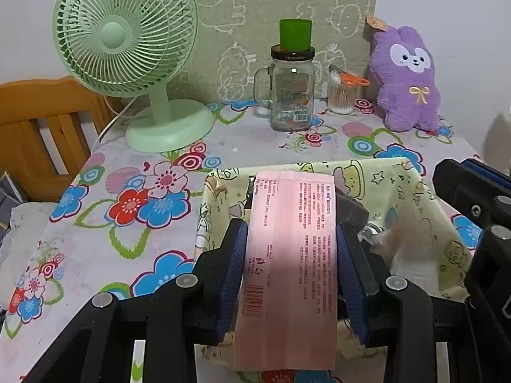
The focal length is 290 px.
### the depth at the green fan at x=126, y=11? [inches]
~10.9 inches

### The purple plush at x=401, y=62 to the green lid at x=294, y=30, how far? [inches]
~8.5 inches

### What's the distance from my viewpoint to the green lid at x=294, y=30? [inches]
~16.3 inches

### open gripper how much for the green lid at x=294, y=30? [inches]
~1.9 inches

